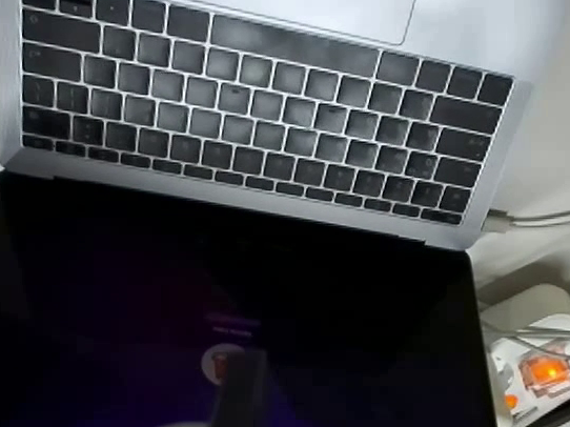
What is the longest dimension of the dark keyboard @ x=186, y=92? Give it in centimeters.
Somewhere around 27.3 cm.

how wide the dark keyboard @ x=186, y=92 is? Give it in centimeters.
I'd say 9.8 cm.

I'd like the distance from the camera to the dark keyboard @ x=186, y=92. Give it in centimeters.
Somewhere near 44.0 cm.

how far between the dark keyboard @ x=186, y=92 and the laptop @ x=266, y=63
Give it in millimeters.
Around 49 mm, point to point.

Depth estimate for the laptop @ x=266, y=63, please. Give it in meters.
The depth is 0.433 m.

